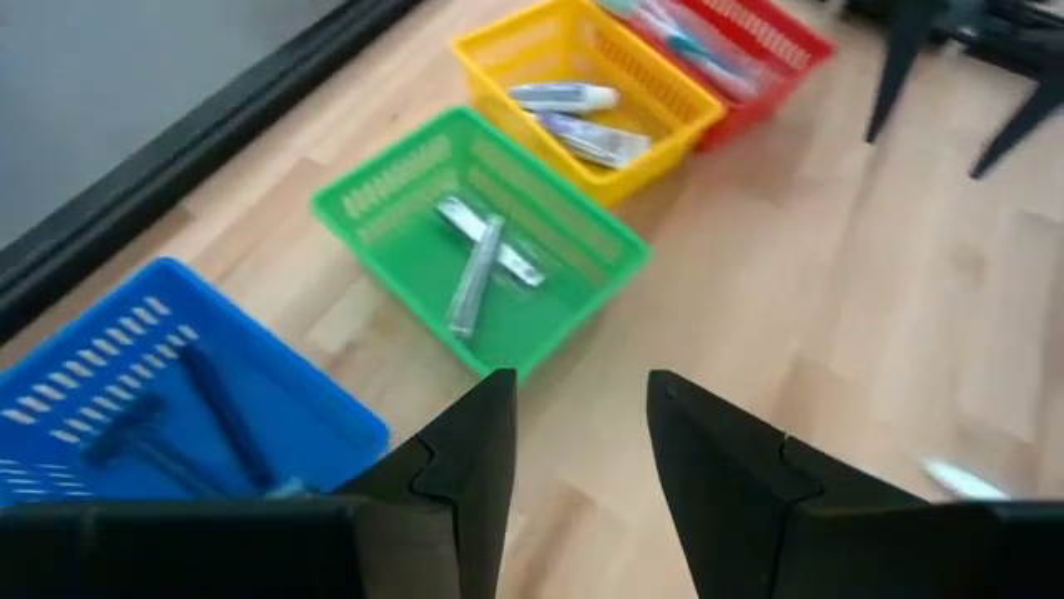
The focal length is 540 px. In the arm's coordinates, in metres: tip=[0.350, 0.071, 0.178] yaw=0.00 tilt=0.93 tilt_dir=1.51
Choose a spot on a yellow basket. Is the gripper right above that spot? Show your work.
Yellow basket: pixel (586, 92)
Spot straight below the gripper: (528, 547)
Error right in the picture ≈ 0.036 m
Error up in the picture ≈ 0.294 m
Picture right, in the arm's axes = (cos(yaw), sin(yaw)) = (cos(0.00), sin(0.00)) = (1.000, 0.000)
Picture up, in the arm's axes = (-sin(yaw), cos(yaw)) = (0.000, 1.000)
Move = error right * picture right + error up * picture up = 0.036 * (1.000, 0.000) + 0.294 * (0.000, 1.000) = (0.036, 0.294) m
New position = tip + move = (0.350, 0.071) + (0.036, 0.294) = (0.386, 0.365) m
Distance to move = sqrt(0.036^2 + 0.294^2) = 0.296 m
Lined up (within 0.02 m)? 0.296 >= 0.02, so no
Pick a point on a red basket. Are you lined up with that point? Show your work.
Red basket: pixel (750, 39)
Spot straight below the gripper: (528, 547)
Error right in the picture ≈ 0.168 m
Error up in the picture ≈ 0.361 m
Picture right, in the arm's axes = (cos(yaw), sin(yaw)) = (cos(0.00), sin(0.00)) = (1.000, 0.000)
Picture up, in the arm's axes = (-sin(yaw), cos(yaw)) = (0.000, 1.000)
Move = error right * picture right + error up * picture up = 0.168 * (1.000, 0.000) + 0.361 * (0.000, 1.000) = (0.168, 0.361) m
New position = tip + move = (0.350, 0.071) + (0.168, 0.361) = (0.518, 0.432) m
Distance to move = sqrt(0.168^2 + 0.361^2) = 0.398 m
Lined up (within 0.02 m)? 0.398 >= 0.02, so no
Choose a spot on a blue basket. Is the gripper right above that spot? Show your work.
Blue basket: pixel (150, 400)
Spot straight below the gripper: (528, 547)
Error right in the picture ≈ -0.199 m
Error up in the picture ≈ 0.066 m
Picture right, in the arm's axes = (cos(yaw), sin(yaw)) = (cos(0.00), sin(0.00)) = (1.000, 0.000)
Picture up, in the arm's axes = (-sin(yaw), cos(yaw)) = (0.000, 1.000)
Move = error right * picture right + error up * picture up = -0.199 * (1.000, 0.000) + 0.066 * (0.000, 1.000) = (-0.199, 0.066) m
New position = tip + move = (0.350, 0.071) + (-0.199, 0.066) = (0.151, 0.137) m
Distance to move = sqrt((-0.199)^2 + 0.066^2) = 0.210 m
Lined up (within 0.02 m)? 0.210 >= 0.02, so no
